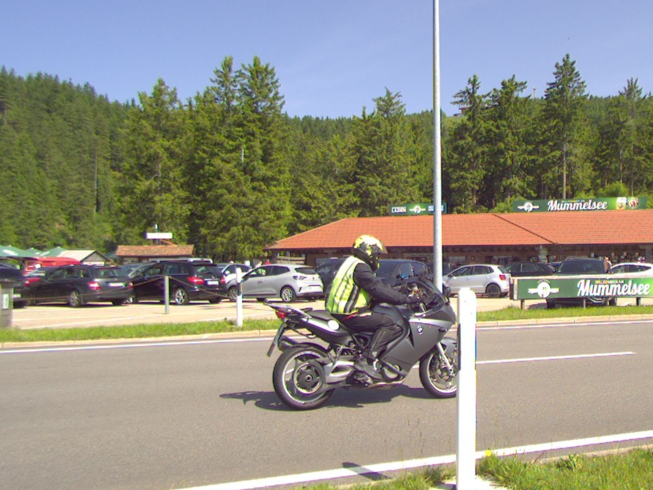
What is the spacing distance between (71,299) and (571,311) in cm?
1655

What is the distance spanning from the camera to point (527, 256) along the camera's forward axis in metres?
50.7

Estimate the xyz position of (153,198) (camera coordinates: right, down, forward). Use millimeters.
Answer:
(-17088, -4451, 61646)

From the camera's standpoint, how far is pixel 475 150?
76.6 m

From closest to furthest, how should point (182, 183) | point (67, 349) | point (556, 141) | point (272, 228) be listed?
point (67, 349) → point (272, 228) → point (182, 183) → point (556, 141)

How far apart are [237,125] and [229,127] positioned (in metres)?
0.73

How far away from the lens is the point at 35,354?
888 centimetres

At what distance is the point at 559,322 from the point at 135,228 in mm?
57038

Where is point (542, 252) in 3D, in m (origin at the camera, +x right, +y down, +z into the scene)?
(16.78, 0.53, 43.49)

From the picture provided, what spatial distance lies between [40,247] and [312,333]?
165ft

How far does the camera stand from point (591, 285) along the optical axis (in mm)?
13984

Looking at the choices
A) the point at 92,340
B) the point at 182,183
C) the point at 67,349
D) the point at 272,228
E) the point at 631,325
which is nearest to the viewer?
the point at 67,349

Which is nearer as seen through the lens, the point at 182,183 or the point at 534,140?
the point at 182,183

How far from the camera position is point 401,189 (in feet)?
241

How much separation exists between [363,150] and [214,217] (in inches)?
987

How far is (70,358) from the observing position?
27.8ft

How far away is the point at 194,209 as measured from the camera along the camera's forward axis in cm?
6644

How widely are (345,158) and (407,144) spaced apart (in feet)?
27.0

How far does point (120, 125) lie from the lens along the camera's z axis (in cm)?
5962

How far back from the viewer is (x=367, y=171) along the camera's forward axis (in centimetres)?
7283

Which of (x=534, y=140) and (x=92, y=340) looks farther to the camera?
(x=534, y=140)

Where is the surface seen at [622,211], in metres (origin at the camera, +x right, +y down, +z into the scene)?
(24.38, -2.69, 45.33)
